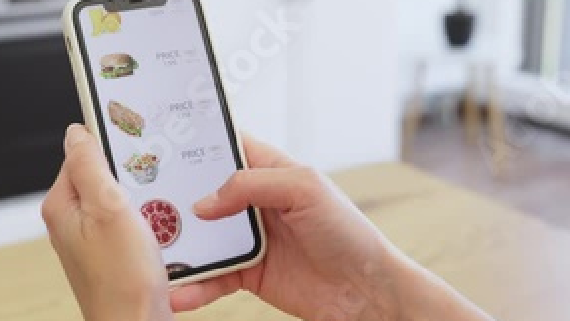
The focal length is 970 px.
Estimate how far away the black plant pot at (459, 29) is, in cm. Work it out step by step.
Opposite edges: (459, 8), (459, 46)
Actual size ≈ 13.9 cm
Size in pixels = 46 − 8 = 38 px
Depth = focal length × actual size / size in pixels = 970 × 13.9 / 38 = 354.8 cm
